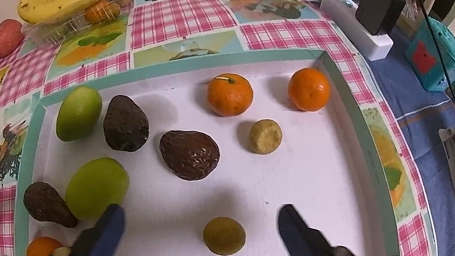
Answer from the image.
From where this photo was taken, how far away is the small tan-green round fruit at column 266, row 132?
Somewhere near 15cm.
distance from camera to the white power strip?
21cm from the camera.
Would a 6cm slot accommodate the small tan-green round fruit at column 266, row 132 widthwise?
Yes
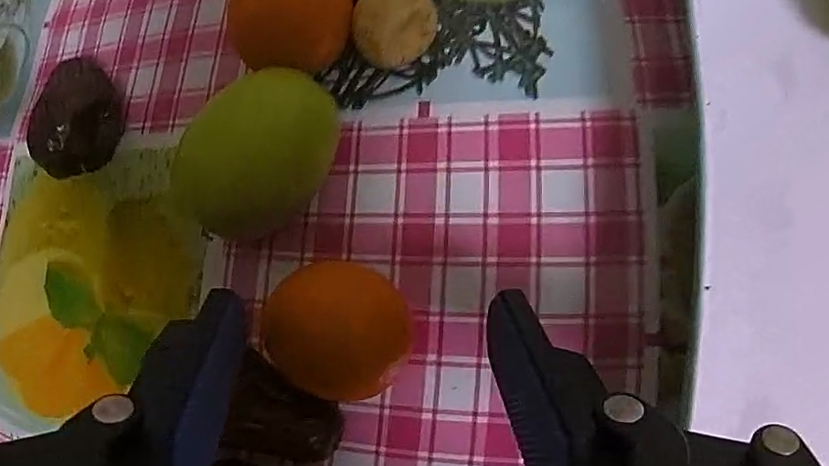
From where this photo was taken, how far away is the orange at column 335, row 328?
Somewhere near 12cm.
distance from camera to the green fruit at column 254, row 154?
14cm from the camera.
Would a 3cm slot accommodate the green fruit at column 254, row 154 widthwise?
No
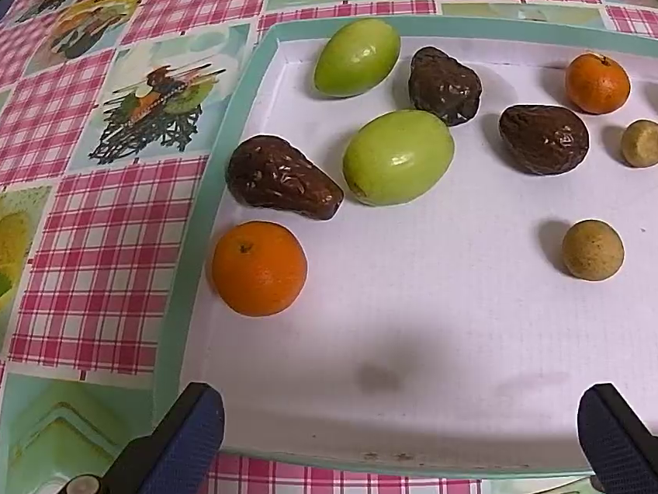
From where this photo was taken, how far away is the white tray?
Somewhere near 19cm.
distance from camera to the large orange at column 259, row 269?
18cm from the camera.
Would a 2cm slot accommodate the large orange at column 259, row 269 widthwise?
No
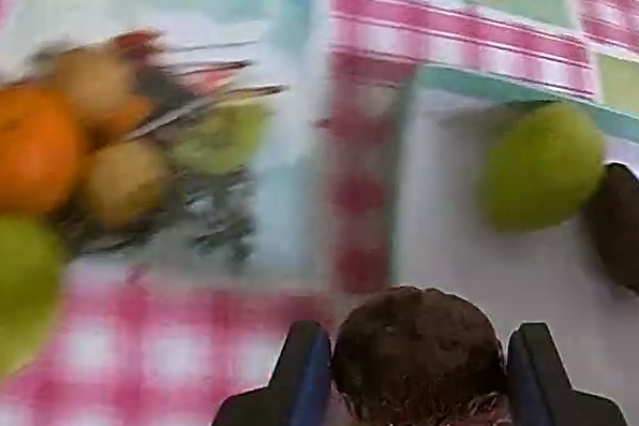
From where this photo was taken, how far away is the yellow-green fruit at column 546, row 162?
Somewhere near 22cm.
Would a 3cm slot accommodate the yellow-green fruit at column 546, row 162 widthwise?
No
